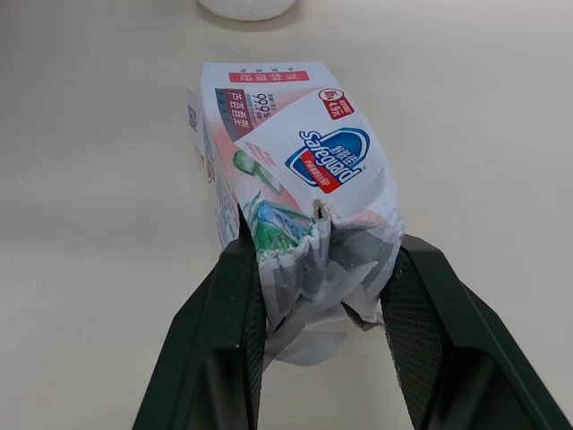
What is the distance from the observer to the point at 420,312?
0.067 meters

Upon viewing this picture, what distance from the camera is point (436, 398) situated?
64 mm

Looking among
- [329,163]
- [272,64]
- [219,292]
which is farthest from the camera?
[272,64]

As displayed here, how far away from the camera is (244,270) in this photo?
6.7cm

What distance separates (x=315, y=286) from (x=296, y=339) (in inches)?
0.79

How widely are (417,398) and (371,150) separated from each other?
59mm

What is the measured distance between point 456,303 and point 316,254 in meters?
0.028

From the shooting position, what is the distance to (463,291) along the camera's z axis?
6.5 cm

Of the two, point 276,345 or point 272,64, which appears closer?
point 276,345

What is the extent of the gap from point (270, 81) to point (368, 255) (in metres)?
0.083

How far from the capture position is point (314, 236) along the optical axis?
2.83 inches

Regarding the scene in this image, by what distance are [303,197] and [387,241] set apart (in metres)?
0.021

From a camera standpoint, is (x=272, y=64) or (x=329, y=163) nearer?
(x=329, y=163)

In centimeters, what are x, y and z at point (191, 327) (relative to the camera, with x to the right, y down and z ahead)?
(-1.7, 1.9, 6.1)

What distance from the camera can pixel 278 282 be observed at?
0.234 ft

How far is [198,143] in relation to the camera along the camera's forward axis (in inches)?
5.70

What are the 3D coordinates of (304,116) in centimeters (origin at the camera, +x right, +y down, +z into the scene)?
(0.5, -3.1, 11.1)

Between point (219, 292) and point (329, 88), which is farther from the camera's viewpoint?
point (329, 88)

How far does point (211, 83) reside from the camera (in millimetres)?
126

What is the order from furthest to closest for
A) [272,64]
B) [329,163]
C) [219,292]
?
[272,64] > [329,163] > [219,292]

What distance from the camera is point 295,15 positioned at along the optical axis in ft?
0.745

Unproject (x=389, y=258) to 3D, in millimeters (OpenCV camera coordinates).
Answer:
(22, 9, 77)

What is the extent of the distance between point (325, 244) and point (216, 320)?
27 mm
